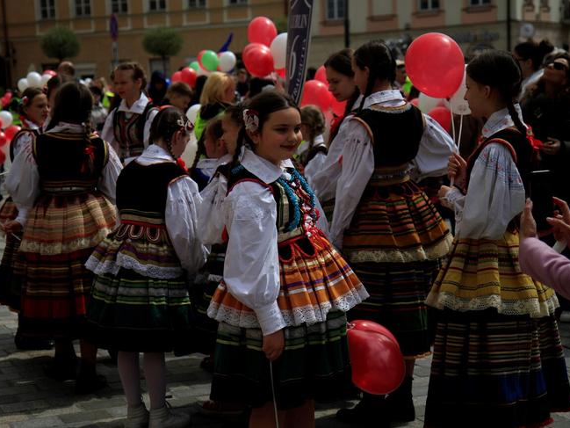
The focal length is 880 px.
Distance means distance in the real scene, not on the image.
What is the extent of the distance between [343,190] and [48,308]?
2064mm

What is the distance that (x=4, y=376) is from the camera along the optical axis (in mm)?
5474

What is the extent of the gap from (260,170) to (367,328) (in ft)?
2.74

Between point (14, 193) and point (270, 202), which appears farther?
point (14, 193)

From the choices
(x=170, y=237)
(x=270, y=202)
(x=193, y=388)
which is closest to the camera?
(x=270, y=202)

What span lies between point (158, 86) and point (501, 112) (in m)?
7.56

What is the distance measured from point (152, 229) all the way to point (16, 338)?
2.23 m

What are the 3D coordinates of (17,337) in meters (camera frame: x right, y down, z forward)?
(-1.84, 0.85, 6.05)

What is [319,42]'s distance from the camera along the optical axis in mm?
43284

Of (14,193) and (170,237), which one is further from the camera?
(14,193)

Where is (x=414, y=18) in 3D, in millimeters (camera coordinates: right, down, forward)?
(6128, -9192, 41478)

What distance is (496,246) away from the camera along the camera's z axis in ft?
12.4

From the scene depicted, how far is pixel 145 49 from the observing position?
46426 millimetres

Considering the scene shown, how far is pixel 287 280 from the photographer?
3414 millimetres

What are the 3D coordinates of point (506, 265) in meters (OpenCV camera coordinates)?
(0.95, 0.22, 3.77)

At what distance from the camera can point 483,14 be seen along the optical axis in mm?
39951

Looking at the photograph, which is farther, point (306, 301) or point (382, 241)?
point (382, 241)

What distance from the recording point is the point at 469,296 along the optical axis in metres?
3.76

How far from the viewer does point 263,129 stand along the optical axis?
3.51 m

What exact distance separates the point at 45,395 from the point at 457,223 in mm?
2664

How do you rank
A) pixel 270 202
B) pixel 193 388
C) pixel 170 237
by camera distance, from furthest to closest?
pixel 193 388 → pixel 170 237 → pixel 270 202

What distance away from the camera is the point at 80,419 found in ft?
15.4

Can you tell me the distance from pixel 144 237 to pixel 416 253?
4.53 ft
